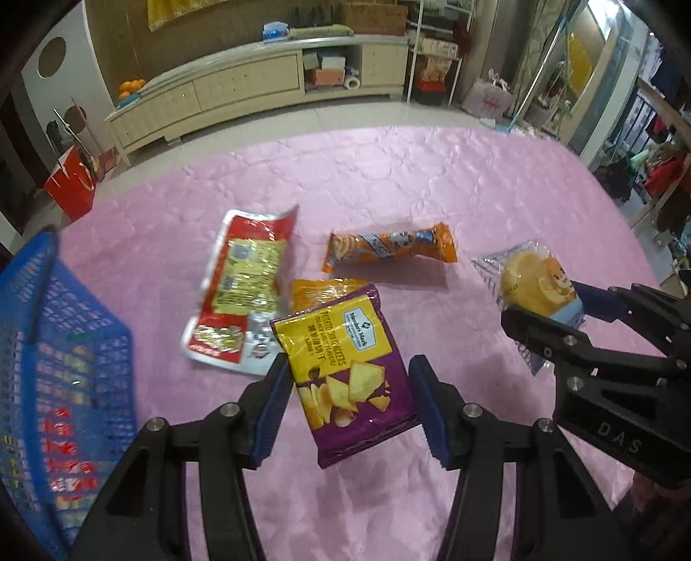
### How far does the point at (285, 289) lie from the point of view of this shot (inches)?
7.8 inches

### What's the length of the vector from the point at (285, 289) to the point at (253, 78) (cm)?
134.6 centimetres

